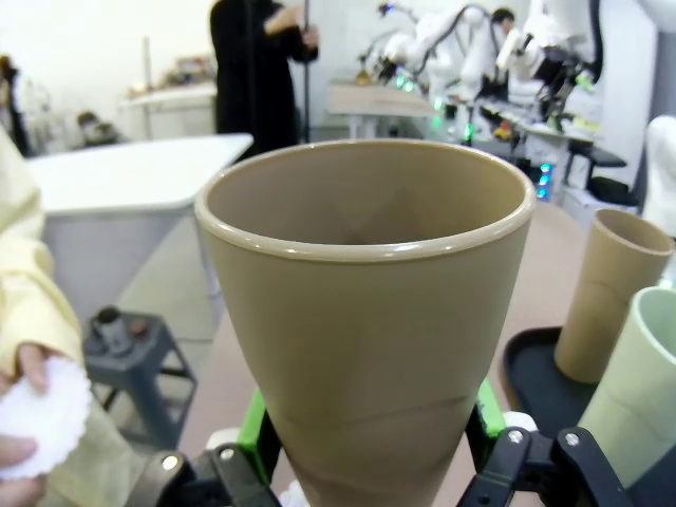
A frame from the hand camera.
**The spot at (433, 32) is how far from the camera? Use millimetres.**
around 1653 millimetres

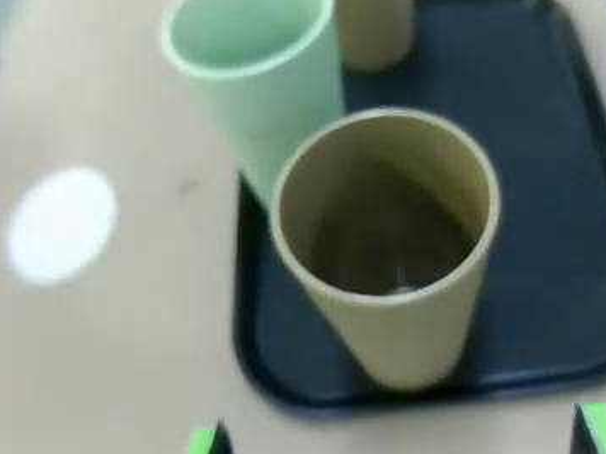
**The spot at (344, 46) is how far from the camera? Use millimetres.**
around 452 millimetres

